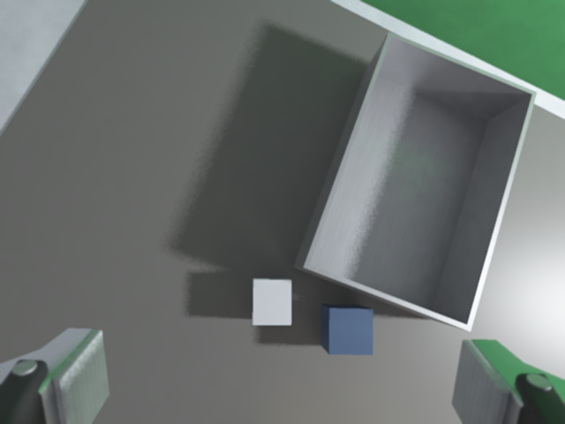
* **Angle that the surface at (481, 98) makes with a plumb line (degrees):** 0
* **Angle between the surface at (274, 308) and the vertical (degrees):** 90
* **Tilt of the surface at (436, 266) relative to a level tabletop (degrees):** 0
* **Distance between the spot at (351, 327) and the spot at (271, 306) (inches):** 2
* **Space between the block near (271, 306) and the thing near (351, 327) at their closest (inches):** 1
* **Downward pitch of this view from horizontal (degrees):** 80
